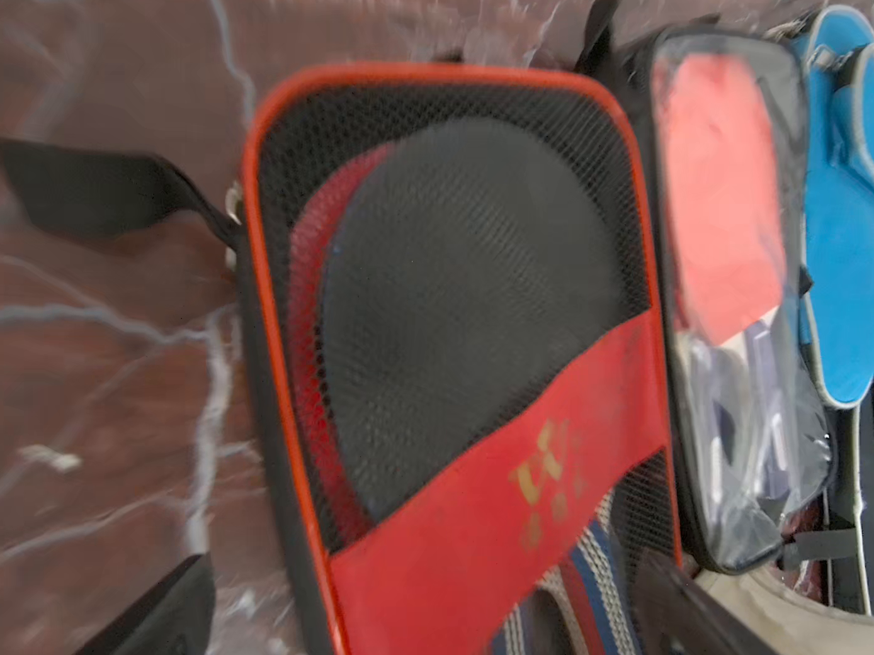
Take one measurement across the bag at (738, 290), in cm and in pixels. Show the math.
True size ≈ 27.5 cm
Edge pixels: (678, 26), (789, 513)
Size in the image = √((789 − 678)² + (513 − 26)²) = 499 px
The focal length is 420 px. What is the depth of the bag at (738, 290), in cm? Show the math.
Depth = focal length × true size / size in the image = 420 × 27.5 / 499 = 23.1 cm
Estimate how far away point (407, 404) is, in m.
0.135
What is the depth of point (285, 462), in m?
0.118
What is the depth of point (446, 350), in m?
0.143
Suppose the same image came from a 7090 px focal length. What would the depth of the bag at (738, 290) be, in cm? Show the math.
Depth = focal length × true size / size in the image = 7090 × 27.5 / 499 = 390.7 cm
